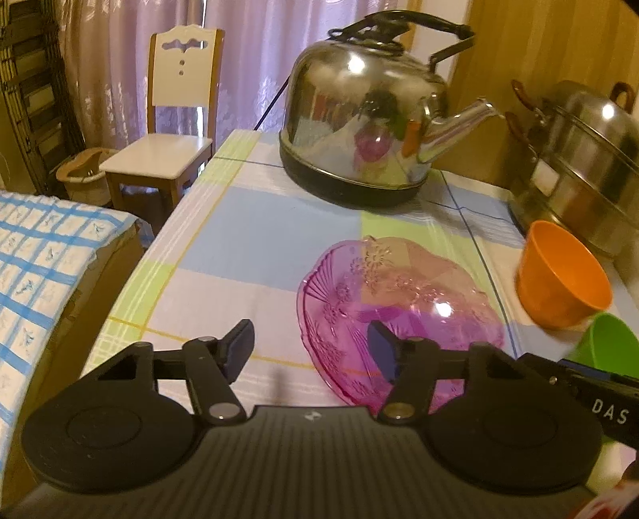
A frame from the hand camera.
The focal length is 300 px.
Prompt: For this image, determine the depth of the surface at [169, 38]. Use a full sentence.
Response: The camera is separated from the surface at [169, 38] by 97.0 cm.

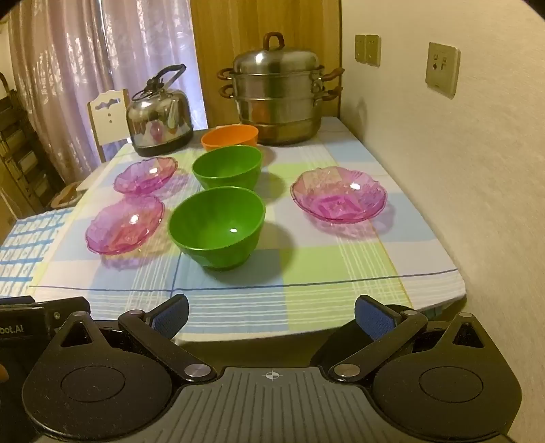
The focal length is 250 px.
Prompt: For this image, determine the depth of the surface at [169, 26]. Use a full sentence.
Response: The camera is separated from the surface at [169, 26] by 117.3 cm.

